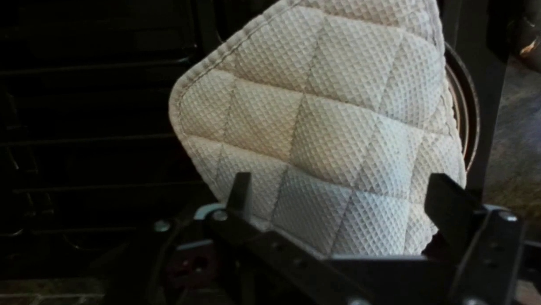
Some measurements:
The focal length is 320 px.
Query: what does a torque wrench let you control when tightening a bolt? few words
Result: The tightening torque applied
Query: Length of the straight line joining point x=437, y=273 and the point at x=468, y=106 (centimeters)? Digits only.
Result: 26.0
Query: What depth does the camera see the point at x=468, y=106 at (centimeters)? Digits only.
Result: 29.7
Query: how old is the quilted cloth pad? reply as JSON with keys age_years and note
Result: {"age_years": null, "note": "can't tell the age from a photo"}
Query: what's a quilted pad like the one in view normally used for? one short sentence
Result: It's normally used to protect hands or surfaces from hot cookware.
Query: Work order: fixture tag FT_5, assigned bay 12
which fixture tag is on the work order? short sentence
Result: The fixture tag on the work order is FT_5.
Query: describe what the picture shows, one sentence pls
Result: A pale quilted cloth pad sits in front of the dark gripper fingers, with a dark rack-like surface on the left and the rim of a round object partly visible behind the pad.
